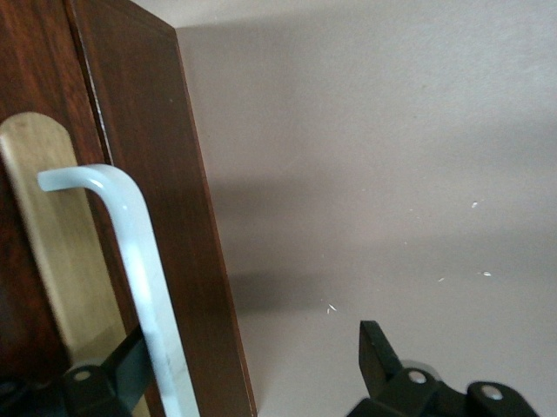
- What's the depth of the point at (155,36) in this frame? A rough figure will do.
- 0.22 metres
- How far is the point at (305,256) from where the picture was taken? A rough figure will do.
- 0.27 metres
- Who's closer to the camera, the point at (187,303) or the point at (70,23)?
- the point at (70,23)
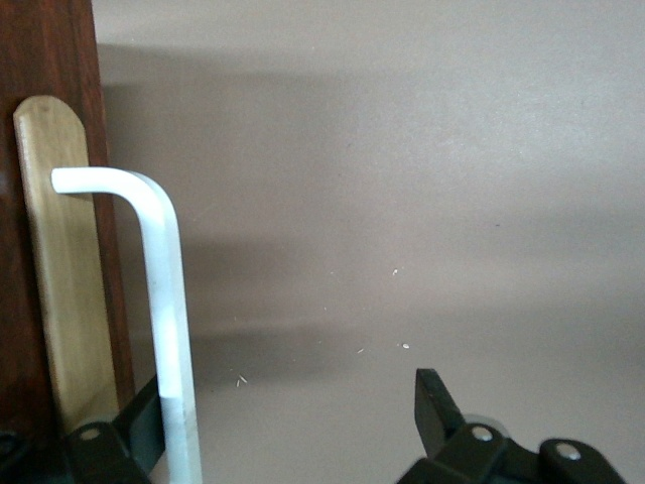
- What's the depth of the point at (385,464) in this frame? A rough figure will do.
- 0.29 metres
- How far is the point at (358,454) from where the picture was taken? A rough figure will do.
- 0.29 metres
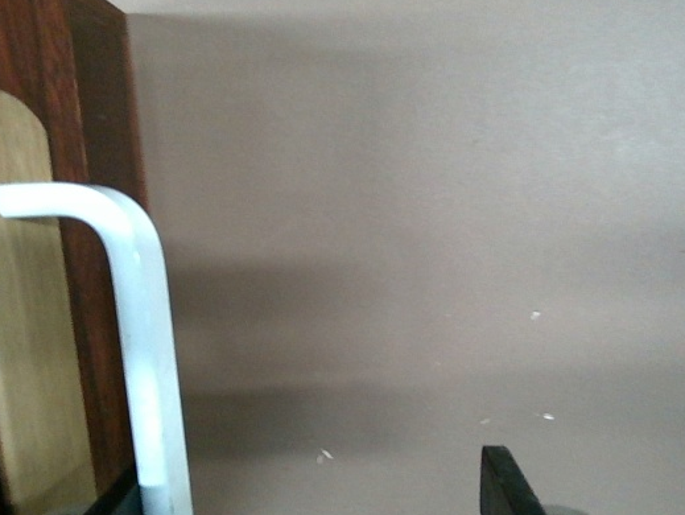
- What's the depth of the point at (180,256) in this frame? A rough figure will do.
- 0.27 metres
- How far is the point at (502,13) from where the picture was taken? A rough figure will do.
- 0.24 metres
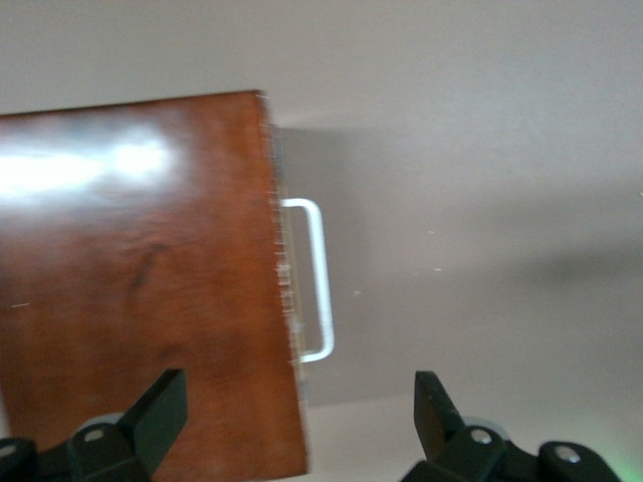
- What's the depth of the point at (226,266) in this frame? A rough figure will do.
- 0.32 metres
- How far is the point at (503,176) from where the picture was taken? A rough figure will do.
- 0.54 metres
